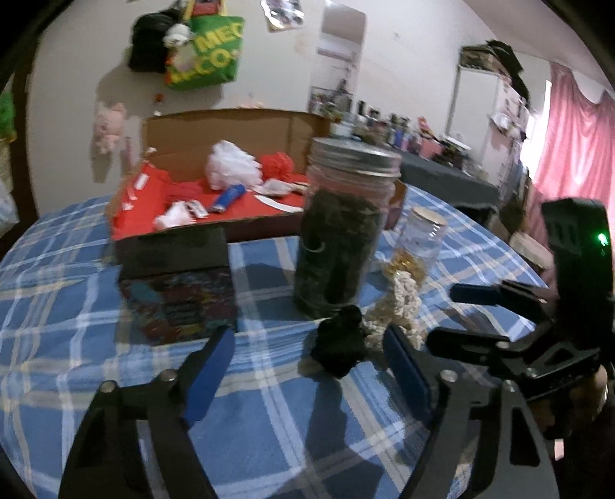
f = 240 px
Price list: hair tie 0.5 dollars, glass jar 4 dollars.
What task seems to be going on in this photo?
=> A robot seems to be handling or sorting small soft items on a table.
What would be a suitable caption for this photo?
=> Black robotic grippers work at a cluttered table in a home-like room.
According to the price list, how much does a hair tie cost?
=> 0.5 dollars
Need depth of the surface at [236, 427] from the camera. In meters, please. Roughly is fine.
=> 0.11 meters
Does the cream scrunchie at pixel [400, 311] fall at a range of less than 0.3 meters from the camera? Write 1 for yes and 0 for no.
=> 1
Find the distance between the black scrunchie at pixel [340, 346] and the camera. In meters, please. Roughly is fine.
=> 0.14 meters
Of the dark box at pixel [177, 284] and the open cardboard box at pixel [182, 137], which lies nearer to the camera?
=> the dark box
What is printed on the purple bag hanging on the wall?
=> The bag is green, not purple; it has large lettering.
